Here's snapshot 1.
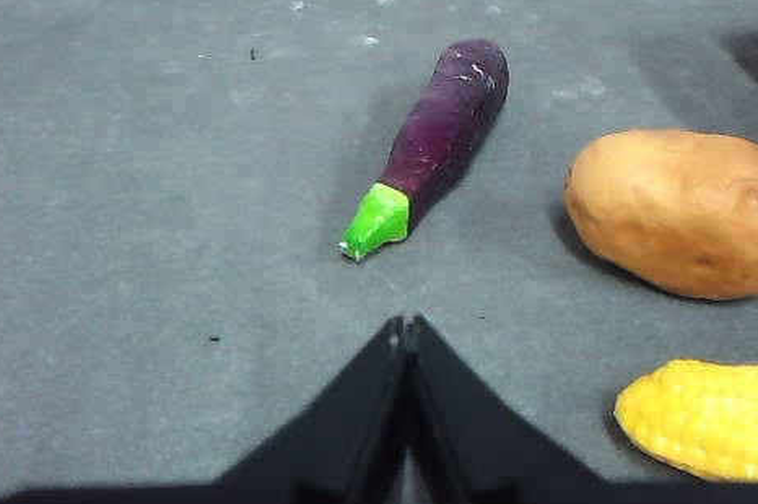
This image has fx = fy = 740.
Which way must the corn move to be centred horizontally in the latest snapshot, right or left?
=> left
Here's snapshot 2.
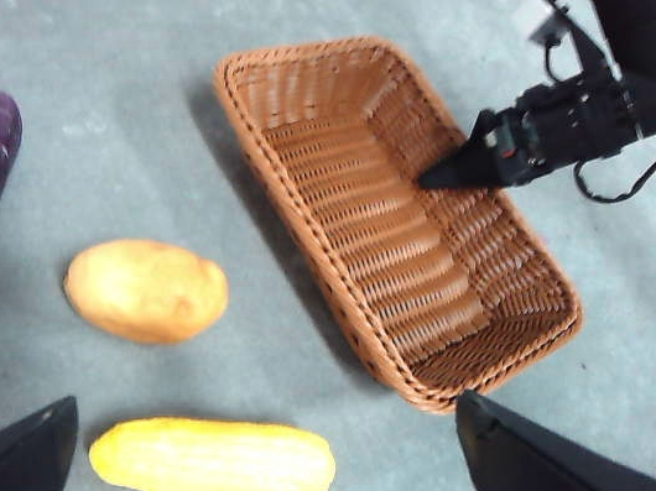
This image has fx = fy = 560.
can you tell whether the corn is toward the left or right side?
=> left
